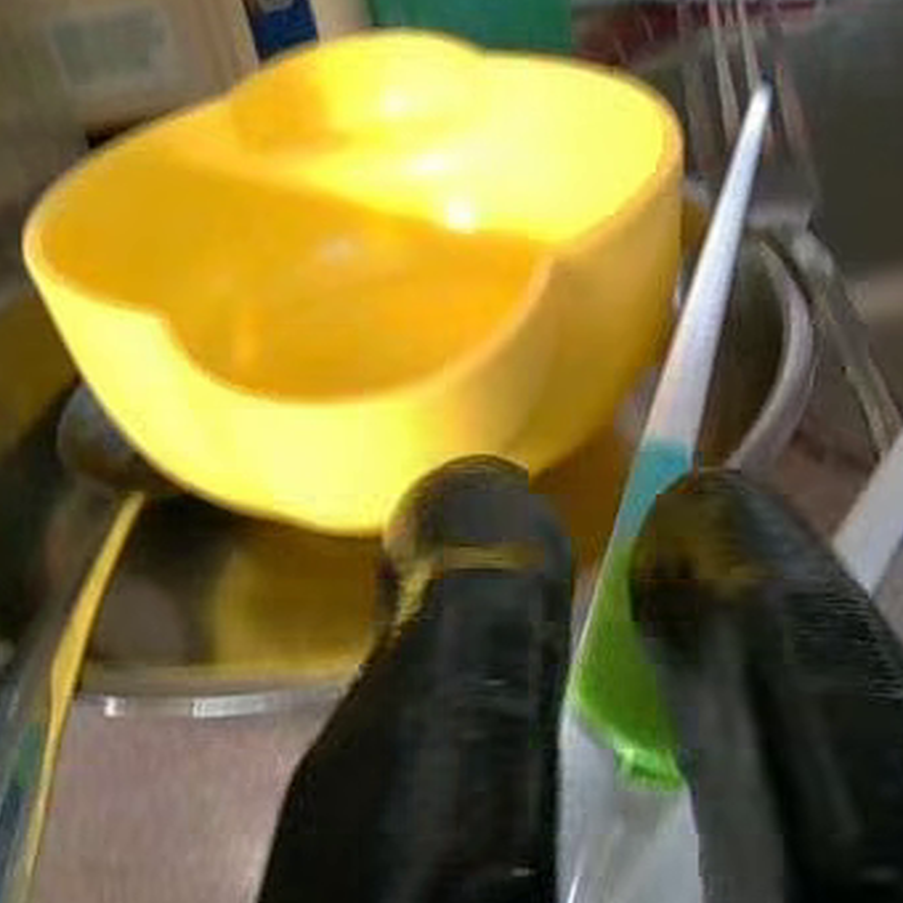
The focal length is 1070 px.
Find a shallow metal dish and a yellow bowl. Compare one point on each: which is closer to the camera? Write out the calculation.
Shallow metal dish: at (219, 585), depth ≈ 16.7 cm
Yellow bowl: at (383, 264), depth ≈ 22.6 cm
Comparison: 16.7 < 22.6
Closer: shallow metal dish
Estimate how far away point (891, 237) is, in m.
0.484
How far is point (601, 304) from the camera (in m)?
0.153
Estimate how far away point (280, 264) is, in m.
0.222
